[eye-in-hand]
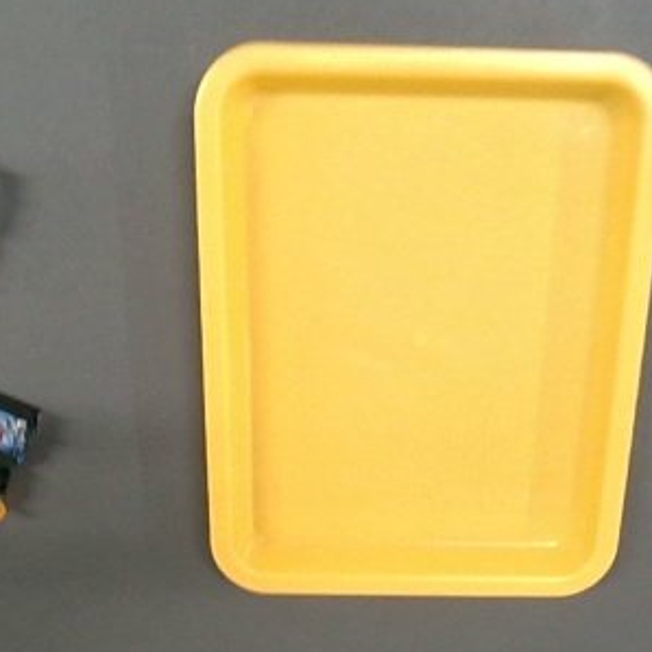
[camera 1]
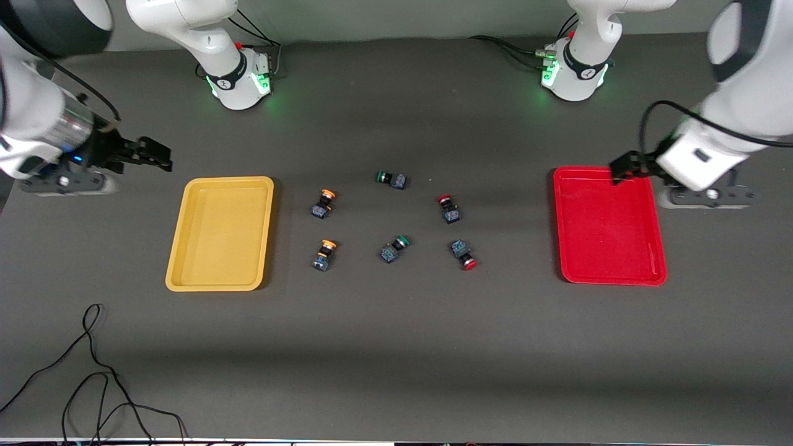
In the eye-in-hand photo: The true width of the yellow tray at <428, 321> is 27 centimeters.
